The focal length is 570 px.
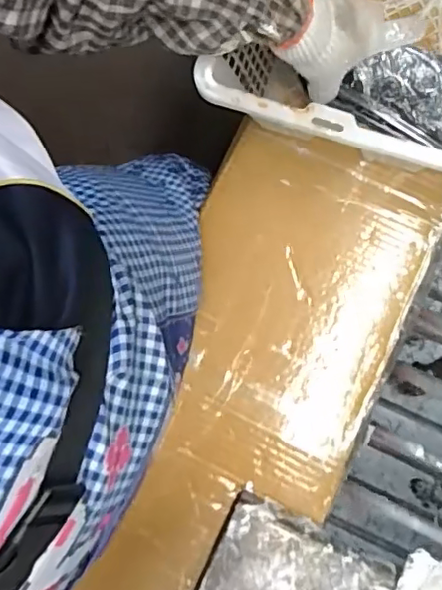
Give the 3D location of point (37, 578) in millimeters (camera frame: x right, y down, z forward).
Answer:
(-91, 142, 361)

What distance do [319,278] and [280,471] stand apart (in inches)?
7.27

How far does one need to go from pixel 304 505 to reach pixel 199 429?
12.4 centimetres

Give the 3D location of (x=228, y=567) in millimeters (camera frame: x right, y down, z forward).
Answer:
(15, 234, 580)

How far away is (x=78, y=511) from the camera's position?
356mm

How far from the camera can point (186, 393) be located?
60.7 cm

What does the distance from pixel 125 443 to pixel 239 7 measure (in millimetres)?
302

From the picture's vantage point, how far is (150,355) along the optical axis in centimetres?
39.9

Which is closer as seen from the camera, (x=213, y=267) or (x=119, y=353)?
(x=119, y=353)

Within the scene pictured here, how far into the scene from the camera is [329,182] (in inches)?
22.77

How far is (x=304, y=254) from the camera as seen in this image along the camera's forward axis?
1.917 ft

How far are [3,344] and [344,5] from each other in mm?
373

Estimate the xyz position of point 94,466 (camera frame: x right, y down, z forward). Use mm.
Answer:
(-65, 89, 360)

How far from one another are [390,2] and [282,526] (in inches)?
21.28

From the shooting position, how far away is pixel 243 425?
23.69 inches

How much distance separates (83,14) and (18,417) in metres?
0.252

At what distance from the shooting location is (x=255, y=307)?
1.959 ft

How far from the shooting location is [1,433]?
26.6 centimetres

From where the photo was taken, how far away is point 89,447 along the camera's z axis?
356mm
